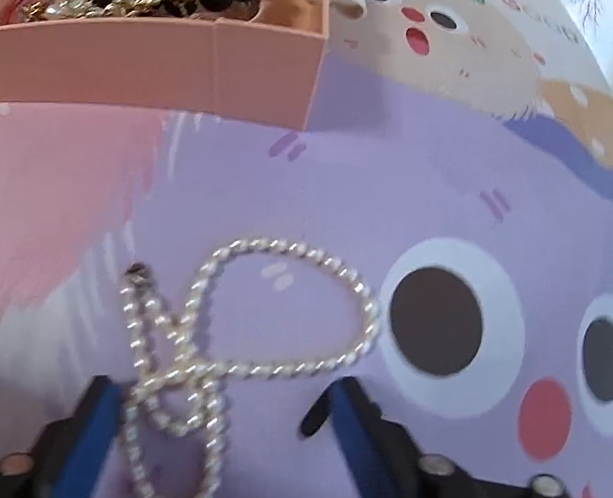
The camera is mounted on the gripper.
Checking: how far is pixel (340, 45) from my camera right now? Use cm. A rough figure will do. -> 19
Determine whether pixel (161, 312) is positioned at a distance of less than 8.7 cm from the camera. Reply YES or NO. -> NO
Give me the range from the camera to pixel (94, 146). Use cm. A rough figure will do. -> 14
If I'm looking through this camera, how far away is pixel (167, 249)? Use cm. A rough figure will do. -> 13
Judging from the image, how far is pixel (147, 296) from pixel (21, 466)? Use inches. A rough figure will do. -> 3
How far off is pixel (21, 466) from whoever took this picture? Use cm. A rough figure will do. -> 6
